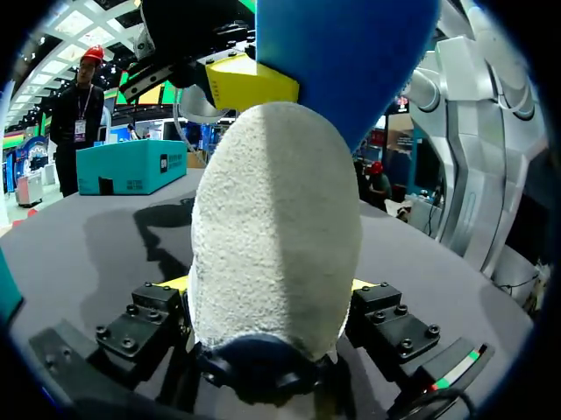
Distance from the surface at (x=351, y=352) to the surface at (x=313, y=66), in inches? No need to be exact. approximately 6 inches
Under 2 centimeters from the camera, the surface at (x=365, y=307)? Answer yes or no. no
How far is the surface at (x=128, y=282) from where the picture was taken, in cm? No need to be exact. approximately 12 centimeters
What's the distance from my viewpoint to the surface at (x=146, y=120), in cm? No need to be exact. approximately 407 centimeters
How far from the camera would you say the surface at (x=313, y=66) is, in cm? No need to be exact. approximately 5 centimeters
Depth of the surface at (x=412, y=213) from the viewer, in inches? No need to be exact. approximately 39 inches
